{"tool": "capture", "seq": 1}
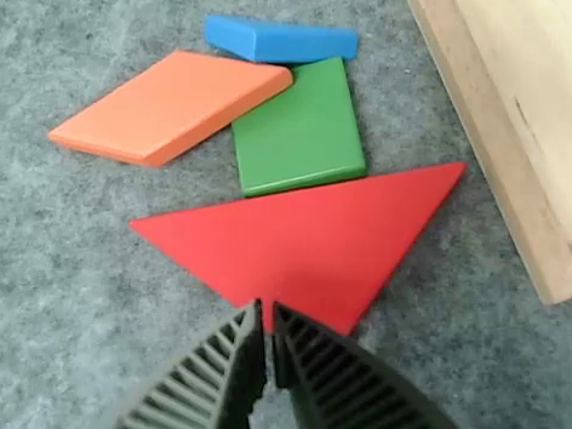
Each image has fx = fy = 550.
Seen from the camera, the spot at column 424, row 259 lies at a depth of 0.153m.
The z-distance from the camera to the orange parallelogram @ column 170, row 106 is 0.167m.
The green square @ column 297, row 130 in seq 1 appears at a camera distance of 0.163m.
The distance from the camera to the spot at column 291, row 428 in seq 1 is 0.145m.
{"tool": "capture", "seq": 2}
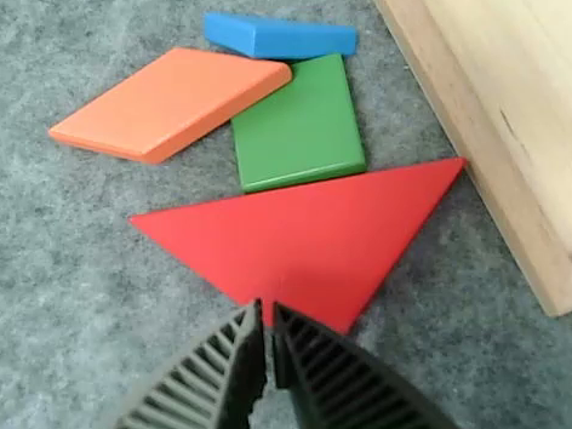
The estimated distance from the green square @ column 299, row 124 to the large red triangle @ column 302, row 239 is 0.037m.
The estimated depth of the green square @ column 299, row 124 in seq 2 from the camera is 0.163m.
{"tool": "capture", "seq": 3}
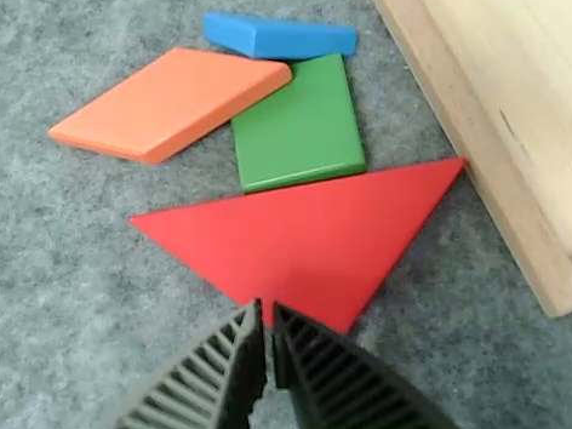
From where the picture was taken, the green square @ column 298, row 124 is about 0.163m away.
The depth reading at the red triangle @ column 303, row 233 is 0.150m.
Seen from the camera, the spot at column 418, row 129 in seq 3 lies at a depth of 0.165m.
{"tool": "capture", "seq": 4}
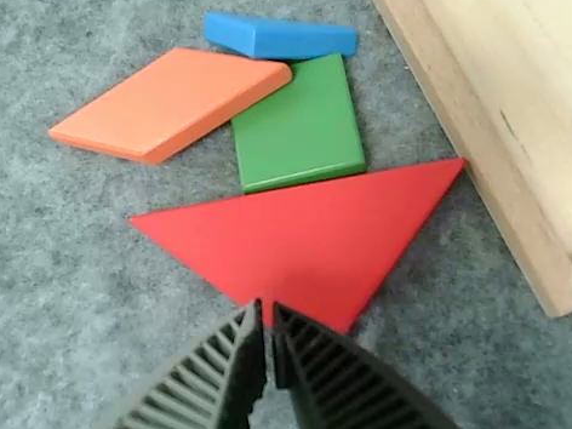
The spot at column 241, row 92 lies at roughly 0.161m from the camera.
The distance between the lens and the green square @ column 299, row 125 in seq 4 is 0.163m.
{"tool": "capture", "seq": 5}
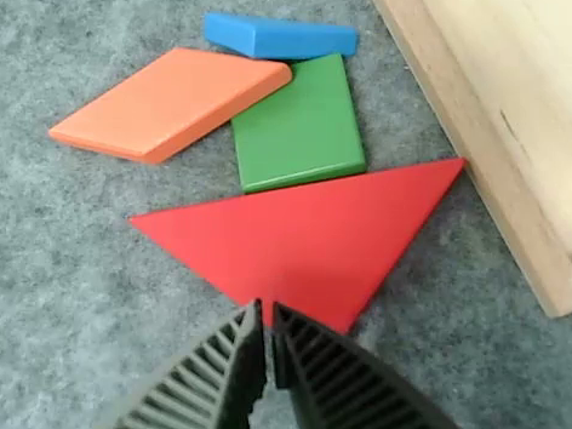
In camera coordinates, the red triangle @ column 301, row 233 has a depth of 0.150m.
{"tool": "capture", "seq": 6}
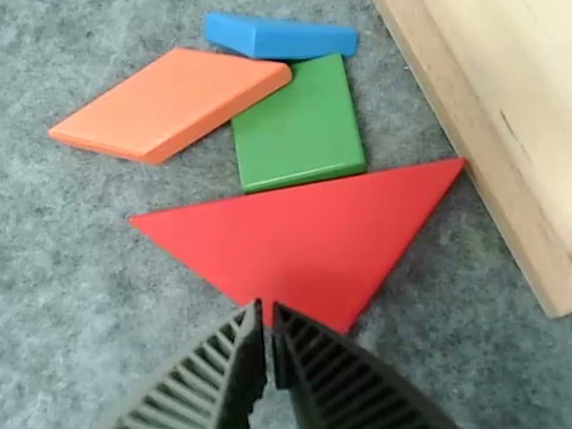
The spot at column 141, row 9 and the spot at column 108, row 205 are 0.069m apart.
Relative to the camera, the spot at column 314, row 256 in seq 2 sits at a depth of 0.146m.
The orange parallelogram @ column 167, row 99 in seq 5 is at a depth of 0.168m.
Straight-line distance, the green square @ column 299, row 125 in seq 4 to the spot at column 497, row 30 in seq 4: 0.068m.
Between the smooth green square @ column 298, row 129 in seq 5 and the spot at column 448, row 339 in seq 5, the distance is 0.074m.
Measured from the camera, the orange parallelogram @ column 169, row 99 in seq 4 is 0.168m away.
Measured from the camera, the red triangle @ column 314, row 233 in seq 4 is 0.149m away.
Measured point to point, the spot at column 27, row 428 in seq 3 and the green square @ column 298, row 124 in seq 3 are 0.116m apart.
